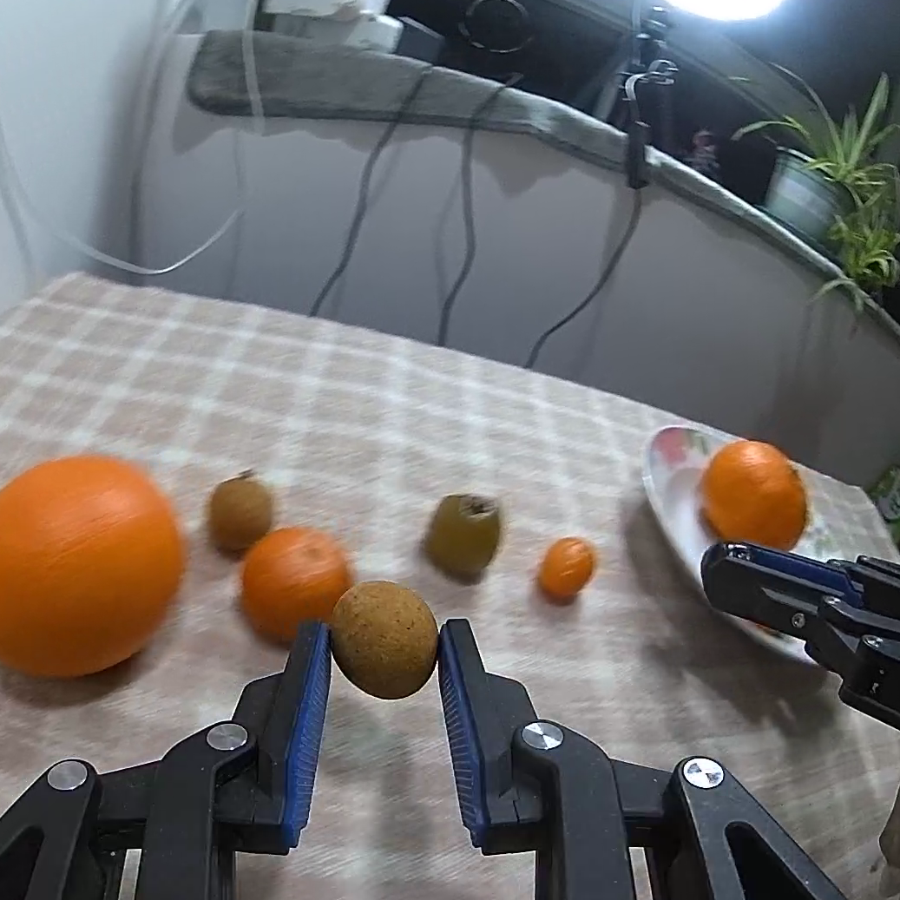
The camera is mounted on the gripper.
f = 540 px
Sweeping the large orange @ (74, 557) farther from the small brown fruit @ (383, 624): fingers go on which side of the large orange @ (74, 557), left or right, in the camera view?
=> right
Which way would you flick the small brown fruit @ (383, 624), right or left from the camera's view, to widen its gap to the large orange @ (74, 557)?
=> right
